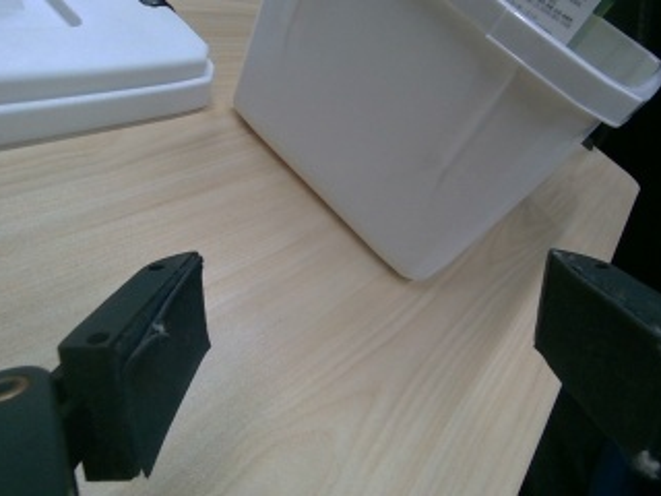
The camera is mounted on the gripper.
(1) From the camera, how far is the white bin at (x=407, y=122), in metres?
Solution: 0.25
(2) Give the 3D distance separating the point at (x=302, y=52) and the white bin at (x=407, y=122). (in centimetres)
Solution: 8
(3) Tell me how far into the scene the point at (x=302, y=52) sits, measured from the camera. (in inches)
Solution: 11
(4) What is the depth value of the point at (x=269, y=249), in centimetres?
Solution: 27
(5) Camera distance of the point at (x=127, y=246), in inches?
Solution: 9
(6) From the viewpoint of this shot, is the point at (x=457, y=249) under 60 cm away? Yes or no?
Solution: yes
